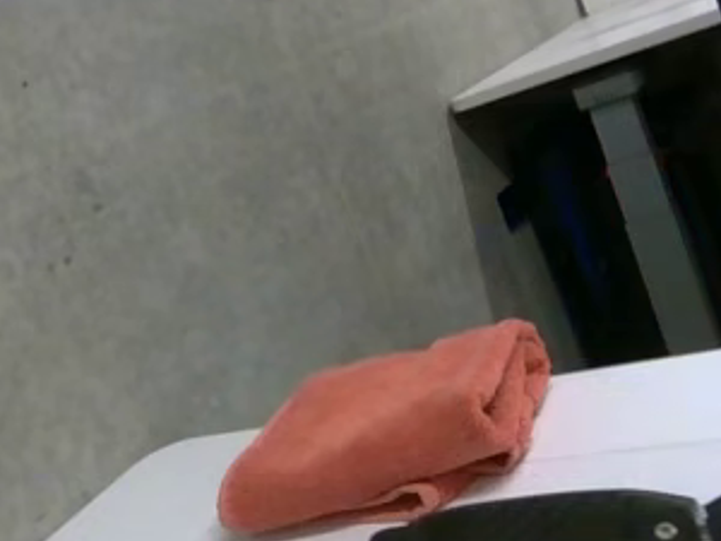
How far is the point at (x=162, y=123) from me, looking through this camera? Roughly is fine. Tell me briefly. The camera is 108 centimetres from the point at (x=162, y=123).
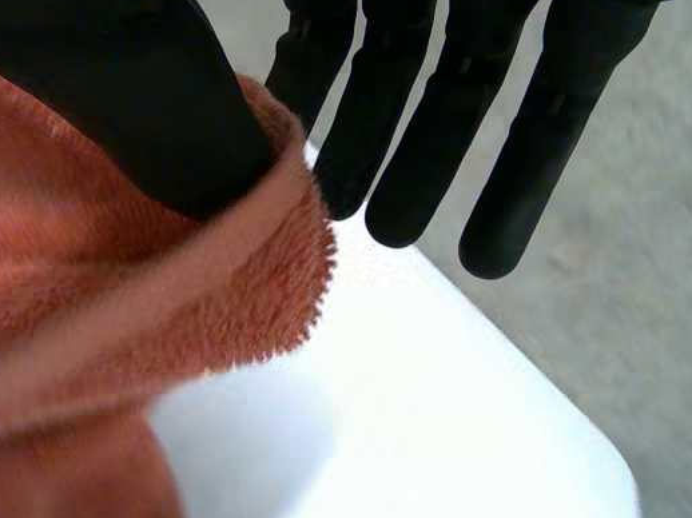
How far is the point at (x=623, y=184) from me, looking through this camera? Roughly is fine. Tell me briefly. The camera is 58 centimetres from the point at (x=623, y=184).
